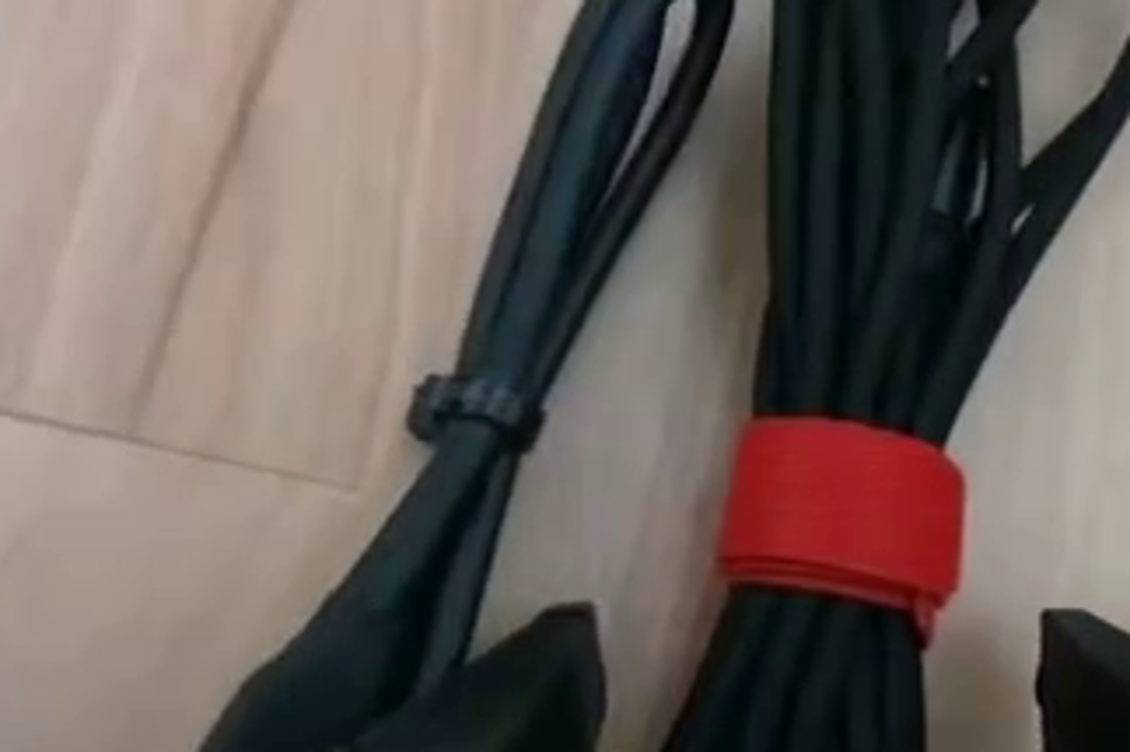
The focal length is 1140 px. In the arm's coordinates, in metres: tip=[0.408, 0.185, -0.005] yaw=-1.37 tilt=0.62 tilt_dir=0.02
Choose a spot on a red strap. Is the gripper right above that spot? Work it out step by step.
Red strap: at (844, 519)
Where the gripper would land: (811, 649)
Offset right in the picture ≈ 0.000 m
Offset up in the picture ≈ 0.009 m
Picture right, in the arm's axes = (cos(yaw), sin(yaw)) = (cos(-1.37), sin(-1.37)) = (0.199, -0.980)
Picture up, in the arm's axes = (-sin(yaw), cos(yaw)) = (0.980, 0.199)
Move = offset right × picture right + offset up × picture up = 0.000 × (0.199, -0.980) + 0.009 × (0.980, 0.199) = (0.009, 0.002) m
New position = tip + move = (0.408, 0.185) + (0.009, 0.002) = (0.417, 0.187) m
Length of the move = √(0.009² + 0.002²) = 0.009 m
Lined up (within 0.02 m)? 0.009 < 0.02, so yes
